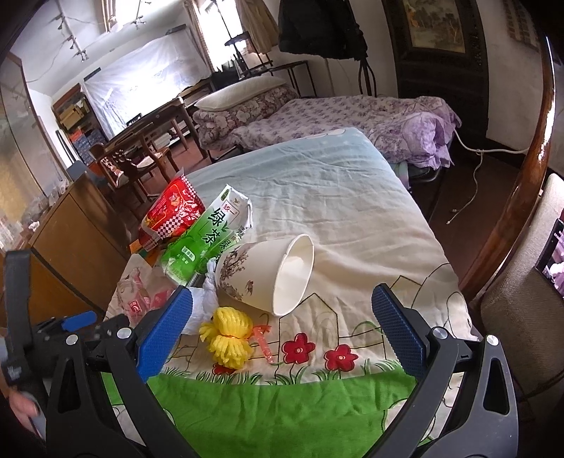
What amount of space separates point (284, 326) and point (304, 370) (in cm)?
4.7

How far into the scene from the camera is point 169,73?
2380mm

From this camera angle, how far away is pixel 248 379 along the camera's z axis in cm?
14.4

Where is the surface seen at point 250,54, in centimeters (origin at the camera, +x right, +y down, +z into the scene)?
(-34.6, -184.3, 179.3)

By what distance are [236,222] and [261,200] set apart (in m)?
0.091

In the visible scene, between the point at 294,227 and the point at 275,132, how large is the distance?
88.1 cm

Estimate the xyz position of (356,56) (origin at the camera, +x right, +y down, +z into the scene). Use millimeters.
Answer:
(470, -1080, 1020)

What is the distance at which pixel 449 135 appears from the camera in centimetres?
63.1

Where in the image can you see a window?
(221, 36)

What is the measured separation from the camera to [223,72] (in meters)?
2.622

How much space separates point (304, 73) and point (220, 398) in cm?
212.0

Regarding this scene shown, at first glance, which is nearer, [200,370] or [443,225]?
[200,370]

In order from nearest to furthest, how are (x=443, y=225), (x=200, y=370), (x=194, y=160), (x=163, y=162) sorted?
(x=200, y=370), (x=443, y=225), (x=163, y=162), (x=194, y=160)

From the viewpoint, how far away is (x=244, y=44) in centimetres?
175.5

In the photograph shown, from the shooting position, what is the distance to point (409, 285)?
16.4cm

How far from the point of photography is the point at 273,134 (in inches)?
39.67

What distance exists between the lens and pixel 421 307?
14.8 cm

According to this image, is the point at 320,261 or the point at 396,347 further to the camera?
the point at 320,261
